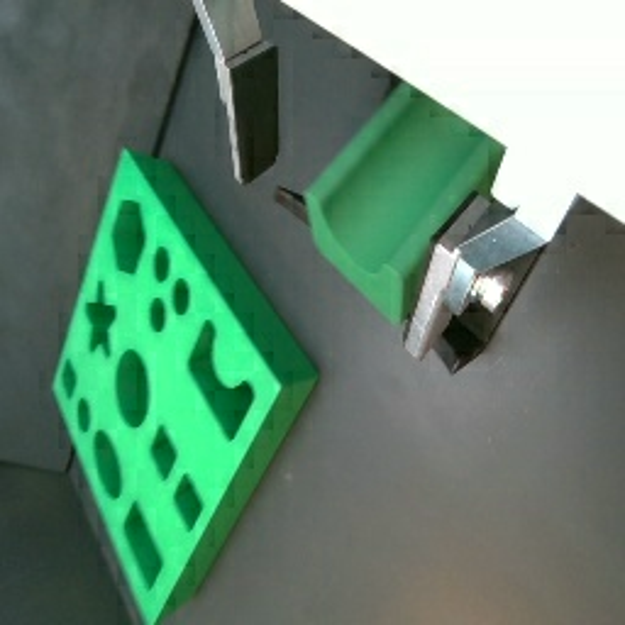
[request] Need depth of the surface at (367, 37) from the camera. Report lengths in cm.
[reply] around 8.2 cm
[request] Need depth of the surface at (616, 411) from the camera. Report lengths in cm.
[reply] around 19.3 cm
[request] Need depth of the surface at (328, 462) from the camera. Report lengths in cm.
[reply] around 28.8 cm
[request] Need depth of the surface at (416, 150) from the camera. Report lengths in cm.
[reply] around 20.3 cm
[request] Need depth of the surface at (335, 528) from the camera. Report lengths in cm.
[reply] around 28.5 cm
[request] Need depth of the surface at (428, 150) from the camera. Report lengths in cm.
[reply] around 20.4 cm
